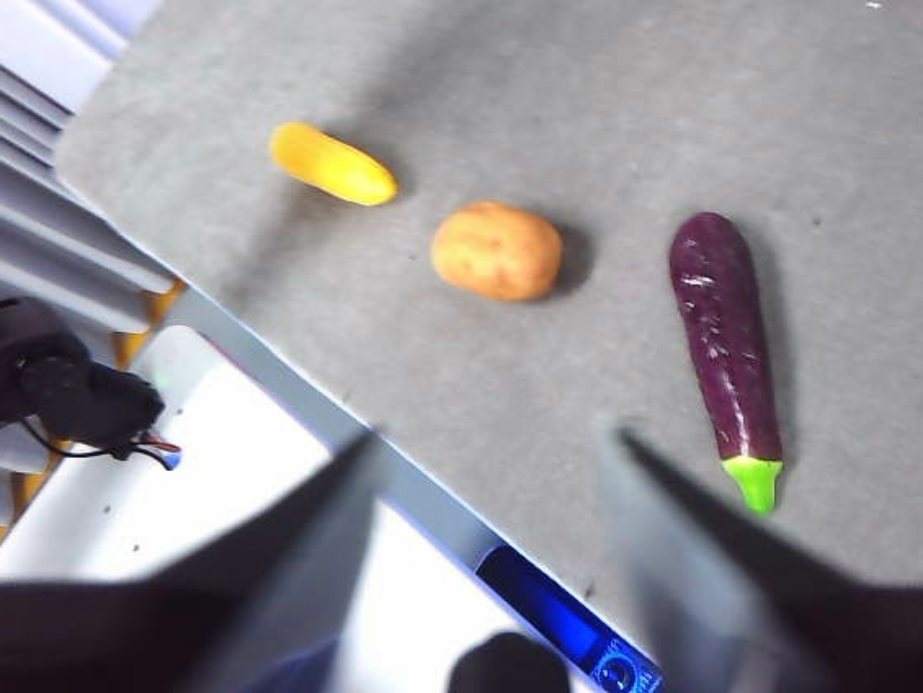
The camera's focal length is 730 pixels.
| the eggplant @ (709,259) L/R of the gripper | right |
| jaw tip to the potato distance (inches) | 13 |
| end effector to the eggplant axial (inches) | 11 |
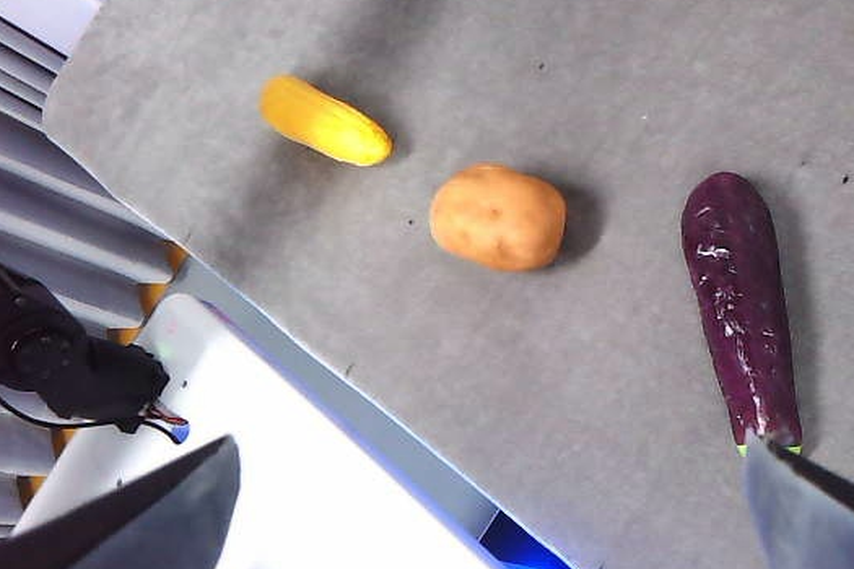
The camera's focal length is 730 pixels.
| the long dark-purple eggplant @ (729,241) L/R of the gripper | right |
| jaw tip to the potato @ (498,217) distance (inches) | 12 |
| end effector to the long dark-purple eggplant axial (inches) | 10 |
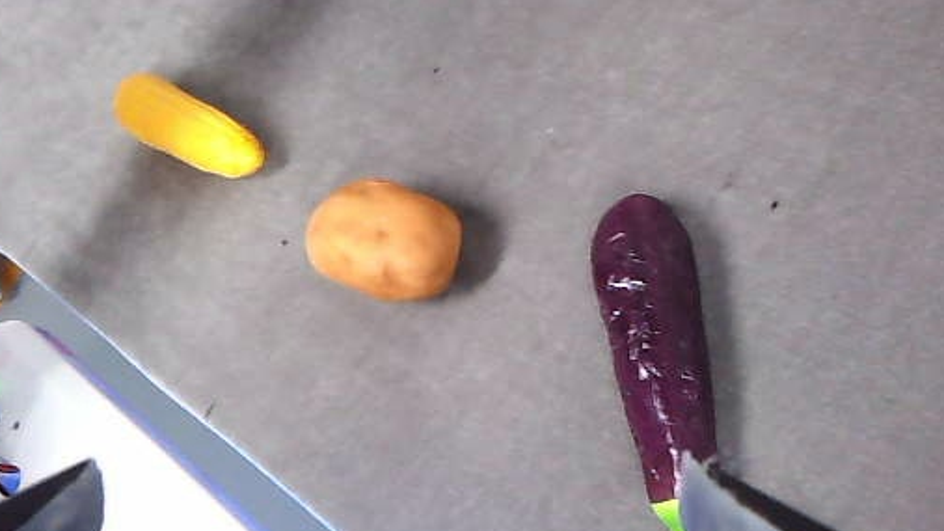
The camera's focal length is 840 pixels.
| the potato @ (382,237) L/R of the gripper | left |
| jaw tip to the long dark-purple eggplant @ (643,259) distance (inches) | 11 |
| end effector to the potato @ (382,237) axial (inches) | 12 |
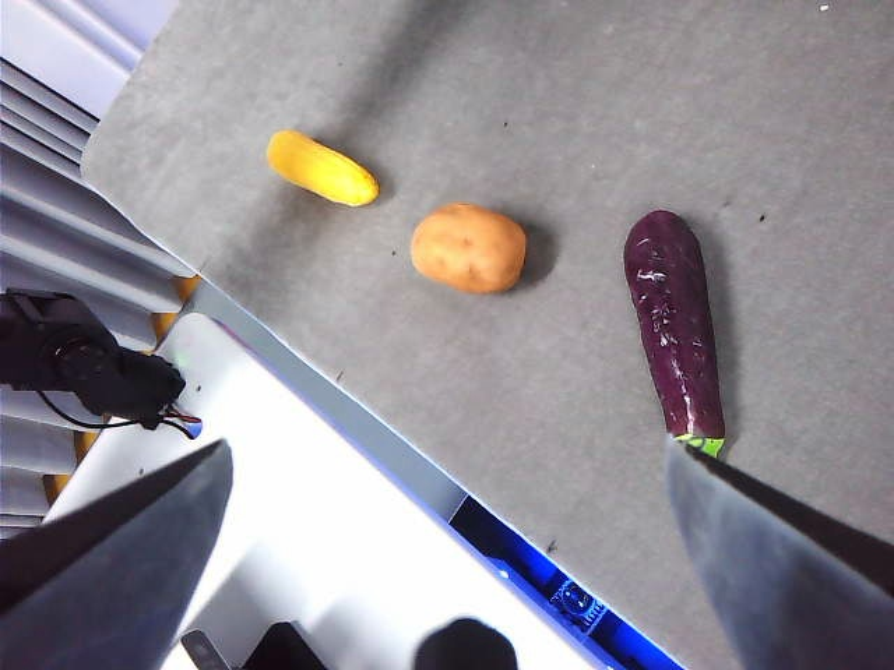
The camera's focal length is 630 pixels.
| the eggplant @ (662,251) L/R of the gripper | right |
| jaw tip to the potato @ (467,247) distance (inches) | 12 |
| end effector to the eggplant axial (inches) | 10 |
